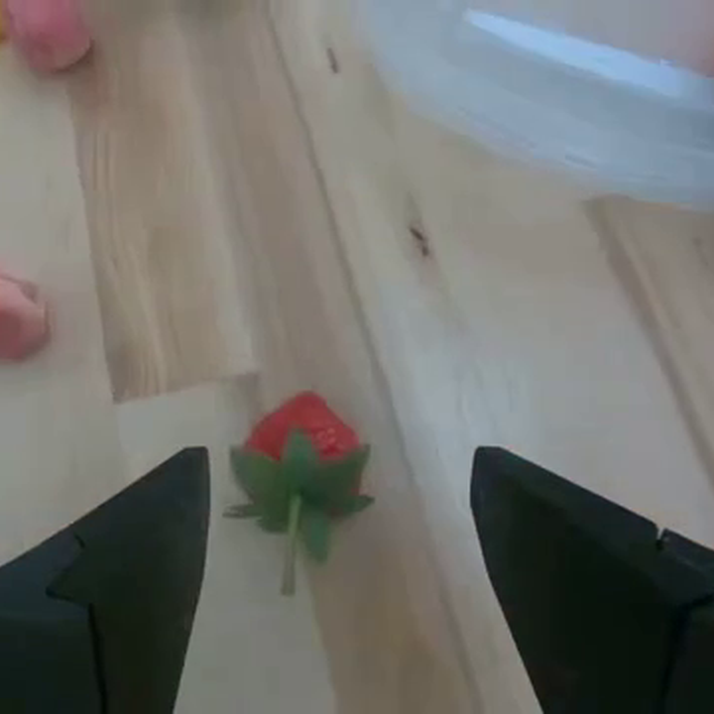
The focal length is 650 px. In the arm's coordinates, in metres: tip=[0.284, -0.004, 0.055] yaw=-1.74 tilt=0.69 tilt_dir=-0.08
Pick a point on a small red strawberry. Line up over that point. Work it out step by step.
Small red strawberry: at (300, 463)
Going straight down, the gripper lands at: (342, 505)
Offset right in the picture ≈ -0.010 m
Offset up in the picture ≈ 0.009 m
Picture right, in the arm's axes = (cos(yaw), sin(yaw)) = (cos(-1.74), sin(-1.74)) = (-0.168, -0.986)
Picture up, in the arm's axes = (-sin(yaw), cos(yaw)) = (0.986, -0.168)
Move = offset right * picture right + offset up * picture up = -0.010 * (-0.168, -0.986) + 0.009 * (0.986, -0.168) = (0.011, 0.008) m
New position = tip + move = (0.284, -0.004) + (0.011, 0.008) = (0.295, 0.004) m
Distance to move = sqrt(0.011^2 + 0.008^2) = 0.014 m
Lined up to begin with (within 0.02 m)? 0.014 < 0.02, so yes
